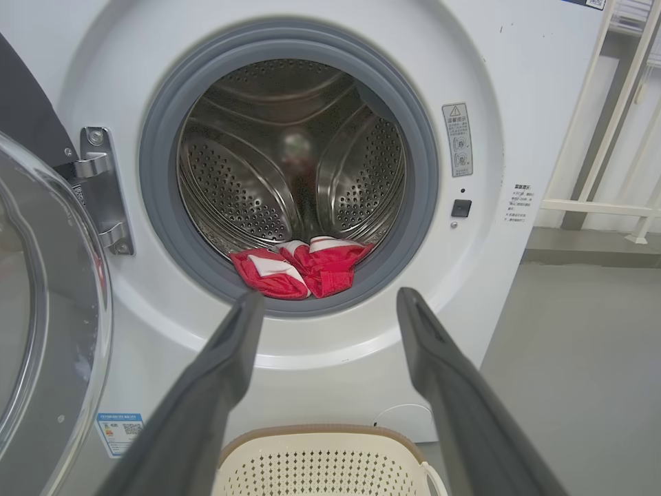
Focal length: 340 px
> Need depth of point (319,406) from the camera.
508 millimeters
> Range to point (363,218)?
756 millimeters
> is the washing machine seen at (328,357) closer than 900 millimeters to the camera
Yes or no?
Yes
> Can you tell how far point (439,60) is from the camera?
319 millimeters
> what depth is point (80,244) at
214 millimeters
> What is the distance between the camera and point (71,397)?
243 millimeters
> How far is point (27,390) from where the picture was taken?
248 millimeters
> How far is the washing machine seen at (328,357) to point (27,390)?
323 millimeters
